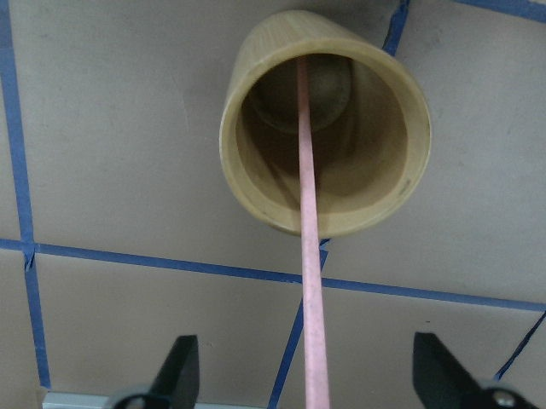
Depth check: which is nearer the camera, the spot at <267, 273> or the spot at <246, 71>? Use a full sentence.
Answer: Of the spot at <267, 273> and the spot at <246, 71>, the one in front from the camera's view is the spot at <246, 71>.
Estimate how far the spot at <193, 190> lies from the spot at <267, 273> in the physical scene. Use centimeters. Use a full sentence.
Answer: The estimated distance from the spot at <193, 190> to the spot at <267, 273> is 10.0 centimetres.
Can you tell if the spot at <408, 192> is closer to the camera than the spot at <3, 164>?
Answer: yes
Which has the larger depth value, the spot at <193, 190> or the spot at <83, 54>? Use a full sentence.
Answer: Comparing the spot at <193, 190> with the spot at <83, 54>, the object at greater depth is the spot at <193, 190>.
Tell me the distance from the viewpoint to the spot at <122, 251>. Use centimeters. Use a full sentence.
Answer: The spot at <122, 251> lies at roughly 32.5 centimetres from the camera.
